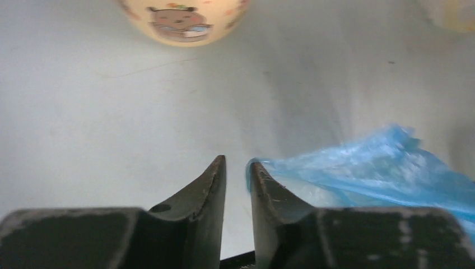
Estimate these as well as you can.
lateral correction for the blue trash bag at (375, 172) = right
tool tip to the blue trash bag along axis = 0.13 m
